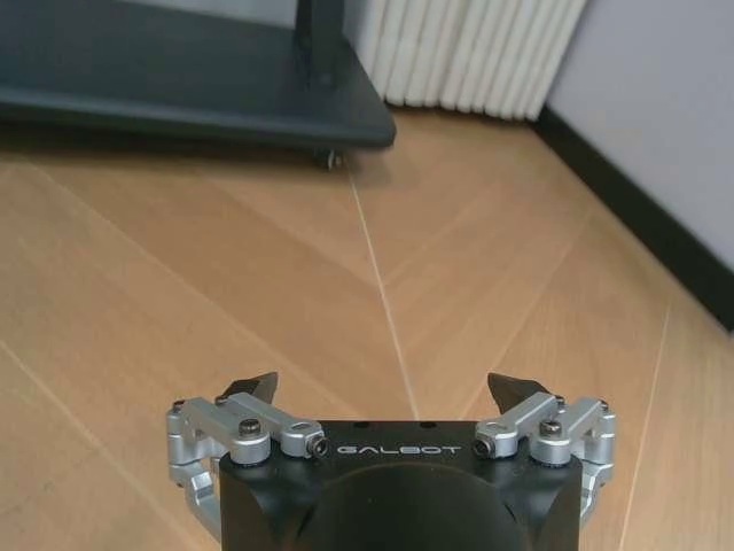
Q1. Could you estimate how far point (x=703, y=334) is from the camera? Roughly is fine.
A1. ~53 cm

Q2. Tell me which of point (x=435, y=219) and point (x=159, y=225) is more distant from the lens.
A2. point (x=435, y=219)

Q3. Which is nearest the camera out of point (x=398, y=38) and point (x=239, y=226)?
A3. point (x=239, y=226)

